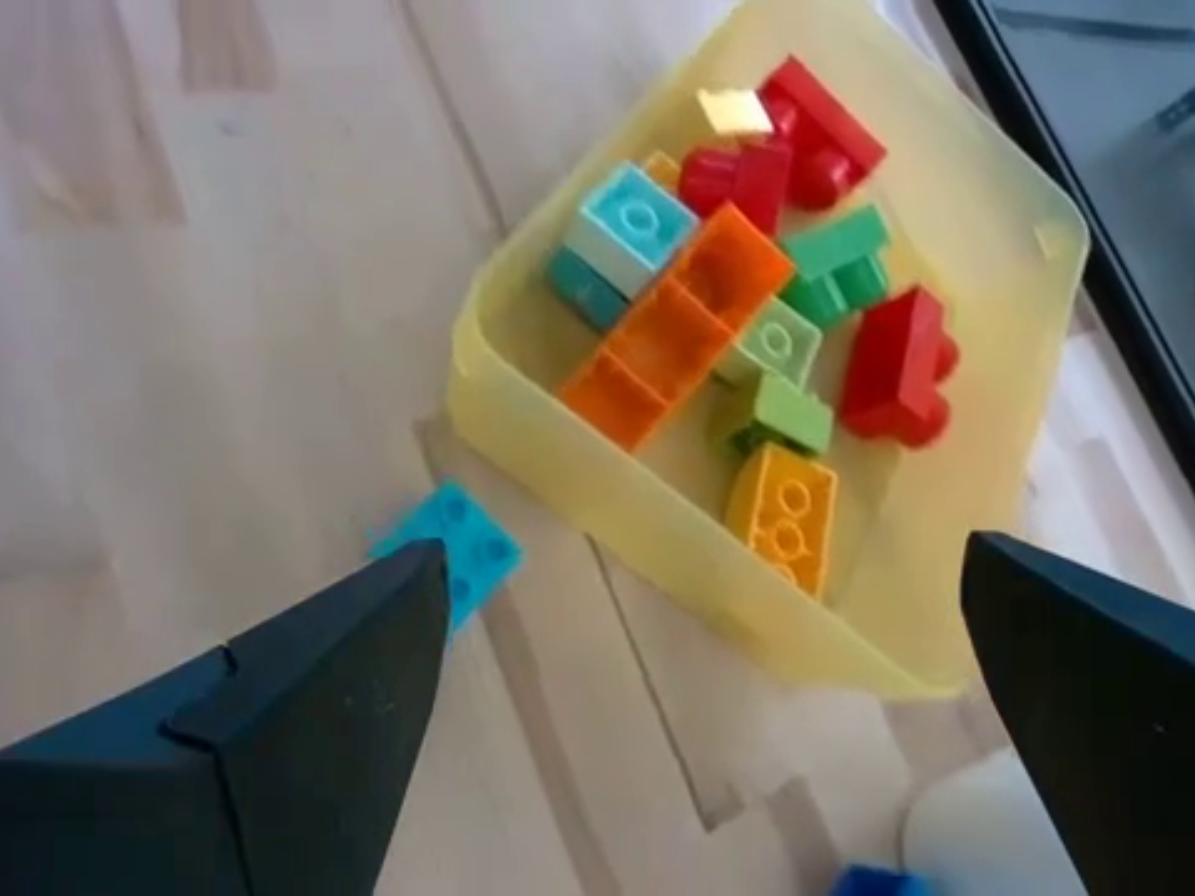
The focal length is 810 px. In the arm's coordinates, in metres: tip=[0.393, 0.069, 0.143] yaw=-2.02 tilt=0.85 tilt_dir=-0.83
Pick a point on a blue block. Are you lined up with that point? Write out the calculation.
Blue block: at (449, 518)
Spot straight below the gripper: (479, 698)
Gap right in the image ≈ -0.018 m
Gap up in the image ≈ 0.047 m
Image right, in the arm's axes = (cos(yaw), sin(yaw)) = (cos(-2.02), sin(-2.02)) = (-0.434, -0.901)
Image up, in the arm's axes = (-sin(yaw), cos(yaw)) = (0.901, -0.434)
Move = gap right × image right + gap up × image up = -0.018 × (-0.434, -0.901) + 0.047 × (0.901, -0.434) = (0.050, -0.004) m
New position = tip + move = (0.393, 0.069) + (0.050, -0.004) = (0.443, 0.065) m
Distance to move = √(0.050² + (-0.004)²) = 0.050 m
Lined up (within 0.02 m)? 0.050 ≥ 0.02, so no
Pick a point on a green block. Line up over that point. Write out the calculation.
Green block: at (770, 411)
Spot straight below the gripper: (479, 698)
Gap right in the image ≈ 0.089 m
Gap up in the image ≈ 0.098 m
Image right, in the arm's axes = (cos(yaw), sin(yaw)) = (cos(-2.02), sin(-2.02)) = (-0.434, -0.901)
Image up, in the arm's axes = (-sin(yaw), cos(yaw)) = (0.901, -0.434)
Move = gap right × image right + gap up × image up = 0.089 × (-0.434, -0.901) + 0.098 × (0.901, -0.434) = (0.050, -0.123) m
New position = tip + move = (0.393, 0.069) + (0.050, -0.123) = (0.443, -0.054) m
Distance to move = √(0.050² + (-0.123)²) = 0.133 m
Lined up already (within 0.02 m)? 0.133 ≥ 0.02, so no
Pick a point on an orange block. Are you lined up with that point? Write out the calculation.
Orange block: at (782, 496)
Spot straight below the gripper: (479, 698)
Gap right in the image ≈ 0.102 m
Gap up in the image ≈ 0.075 m
Image right, in the arm's axes = (cos(yaw), sin(yaw)) = (cos(-2.02), sin(-2.02)) = (-0.434, -0.901)
Image up, in the arm's axes = (-sin(yaw), cos(yaw)) = (0.901, -0.434)
Move = gap right × image right + gap up × image up = 0.102 × (-0.434, -0.901) + 0.075 × (0.901, -0.434) = (0.023, -0.124) m
New position = tip + move = (0.393, 0.069) + (0.023, -0.124) = (0.416, -0.055) m
Distance to move = √(0.023² + (-0.124)²) = 0.126 m
Lined up (within 0.02 m)? 0.126 ≥ 0.02, so no
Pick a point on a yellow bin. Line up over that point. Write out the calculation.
Yellow bin: at (987, 225)
Spot straight below the gripper: (479, 698)
Gap right in the image ≈ 0.220 m
Gap up in the image ≈ 0.226 m
Image right, in the arm's axes = (cos(yaw), sin(yaw)) = (cos(-2.02), sin(-2.02)) = (-0.434, -0.901)
Image up, in the arm's axes = (-sin(yaw), cos(yaw)) = (0.901, -0.434)
Move = gap right × image right + gap up × image up = 0.220 × (-0.434, -0.901) + 0.226 × (0.901, -0.434) = (0.108, -0.296) m
New position = tip + move = (0.393, 0.069) + (0.108, -0.296) = (0.501, -0.227) m
Distance to move = √(0.108² + (-0.296)²) = 0.315 m
Lined up already (within 0.02 m)? 0.315 ≥ 0.02, so no
